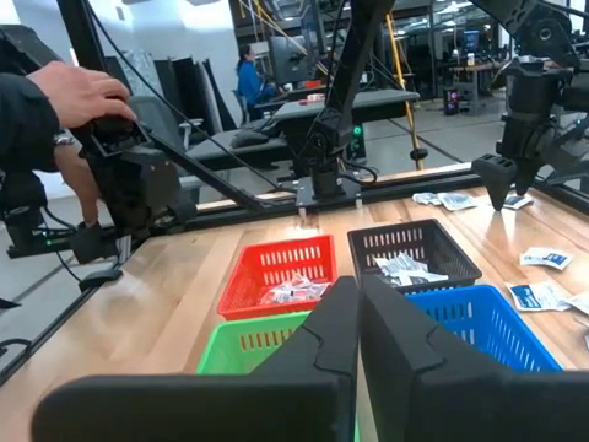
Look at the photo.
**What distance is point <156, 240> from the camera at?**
From the lens, point <156, 240> is about 78 centimetres away.

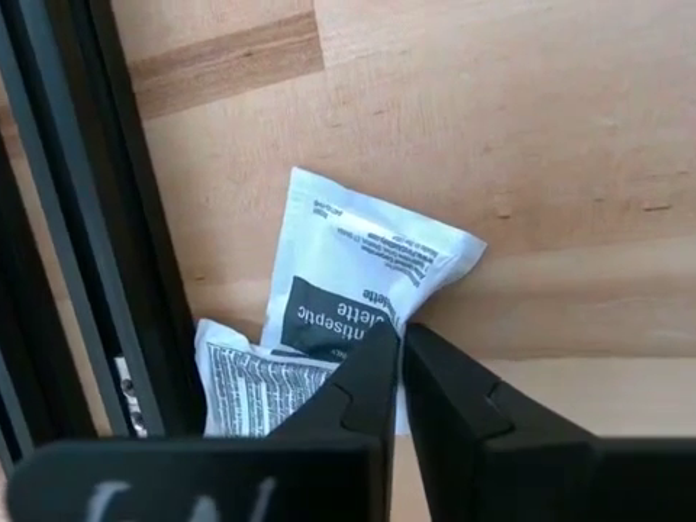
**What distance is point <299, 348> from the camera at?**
From the lens, point <299, 348> is about 12 centimetres away.

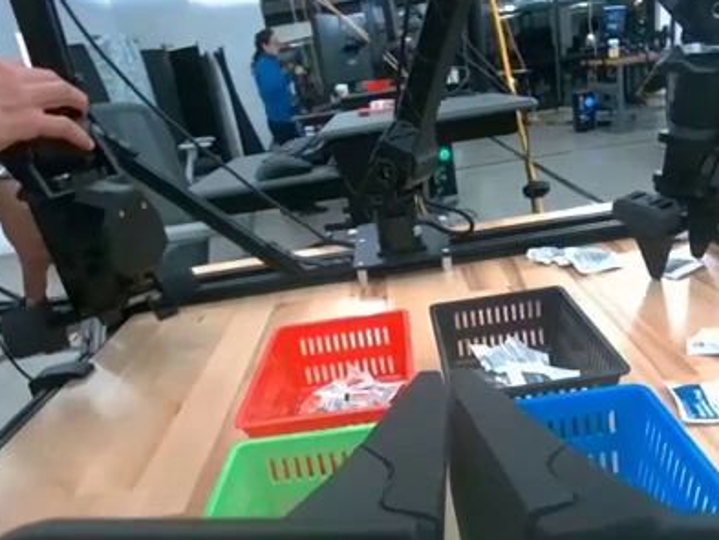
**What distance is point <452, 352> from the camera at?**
From the lens, point <452, 352> is about 49 centimetres away.

